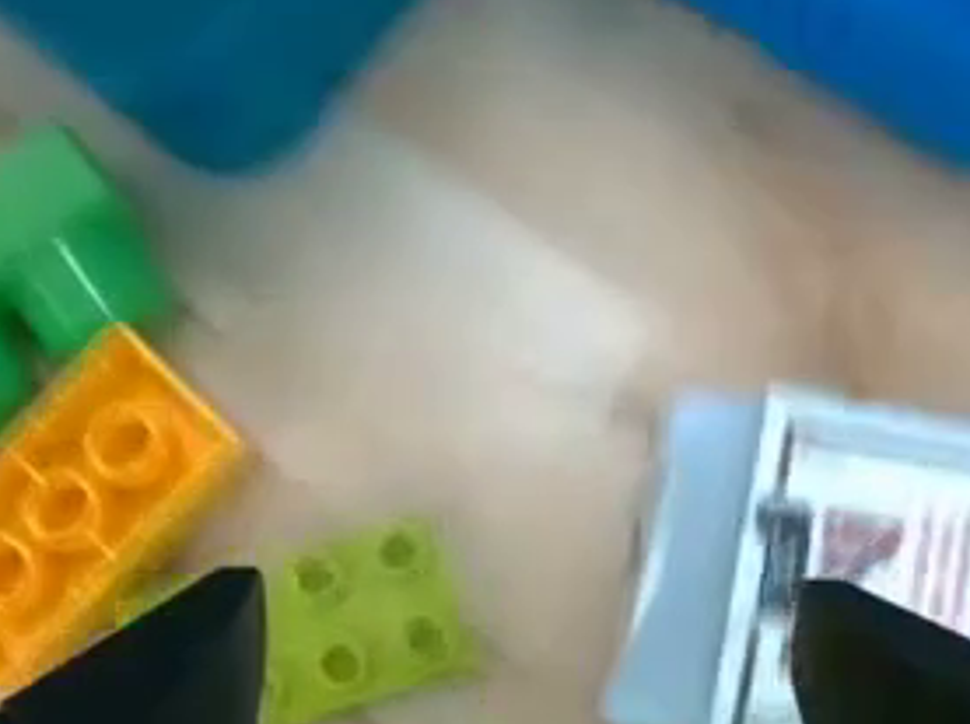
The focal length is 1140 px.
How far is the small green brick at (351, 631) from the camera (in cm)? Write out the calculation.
Real span ~ 3.0 cm
Endpoints: (325, 544), (373, 701)
Span in the image = sqrt((373 - 325)**2 + (701 - 544)**2) = 164 px
Distance from the camera = focal length * real span / span in the image = 1140 * 3.0 / 164 = 20.9 cm
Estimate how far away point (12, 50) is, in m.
0.248
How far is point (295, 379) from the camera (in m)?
0.230
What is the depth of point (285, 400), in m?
0.229
